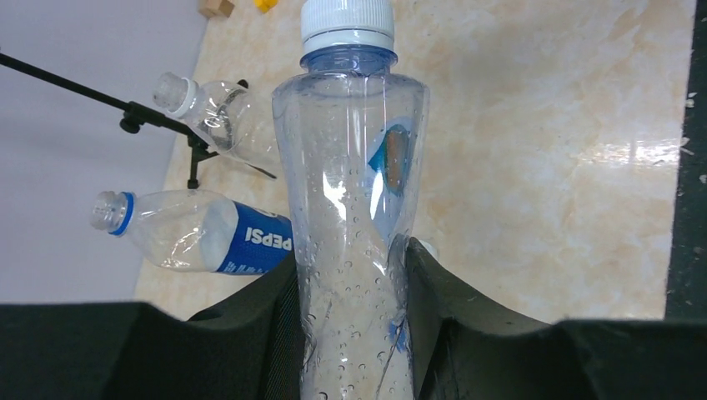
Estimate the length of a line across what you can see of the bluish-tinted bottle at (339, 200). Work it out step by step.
True size ≈ 4.1 cm
Edge pixels: (288, 200), (417, 200)
Apparent size = 417 - 288 = 129 px
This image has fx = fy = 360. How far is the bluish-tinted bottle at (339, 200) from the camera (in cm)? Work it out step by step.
Depth = focal length × true size / apparent size = 360 × 4.1 / 129 = 11.4 cm
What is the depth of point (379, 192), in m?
0.106
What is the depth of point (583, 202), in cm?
28.4
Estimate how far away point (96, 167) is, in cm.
56.7
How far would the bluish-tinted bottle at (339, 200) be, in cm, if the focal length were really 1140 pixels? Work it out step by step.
Depth = focal length × true size / apparent size = 1140 × 4.1 / 129 = 36.2 cm
